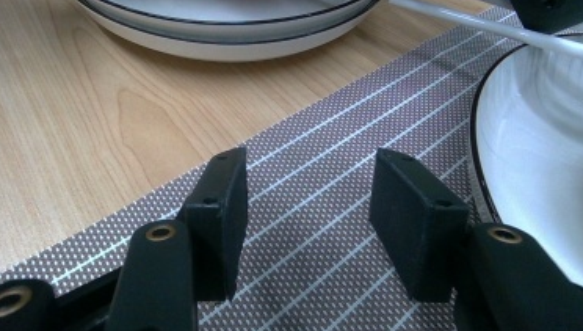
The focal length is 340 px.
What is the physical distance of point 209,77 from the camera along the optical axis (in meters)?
0.167

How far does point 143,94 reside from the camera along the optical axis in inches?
6.16

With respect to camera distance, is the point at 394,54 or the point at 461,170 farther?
the point at 394,54

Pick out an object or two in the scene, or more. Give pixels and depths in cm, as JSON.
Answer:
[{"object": "table", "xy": [41, 115], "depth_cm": 14.4}]

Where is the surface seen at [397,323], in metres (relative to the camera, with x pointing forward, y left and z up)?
(0.111, -0.034, -0.051)

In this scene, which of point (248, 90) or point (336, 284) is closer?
point (336, 284)

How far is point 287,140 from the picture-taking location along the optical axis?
14.9 cm

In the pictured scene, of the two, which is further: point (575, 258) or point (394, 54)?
point (394, 54)

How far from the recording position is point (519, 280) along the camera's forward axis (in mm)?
56

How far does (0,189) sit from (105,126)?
4.4 cm

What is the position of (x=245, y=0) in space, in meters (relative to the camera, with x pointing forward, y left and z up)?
(0.198, 0.027, 0.097)

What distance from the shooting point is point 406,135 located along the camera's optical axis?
0.518 ft

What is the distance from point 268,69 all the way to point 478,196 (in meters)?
0.114

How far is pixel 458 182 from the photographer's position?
0.145 meters

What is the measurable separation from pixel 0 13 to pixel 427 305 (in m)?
0.254

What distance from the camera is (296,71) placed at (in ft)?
0.577

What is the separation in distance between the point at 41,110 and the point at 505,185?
196 mm

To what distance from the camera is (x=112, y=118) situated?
0.146m
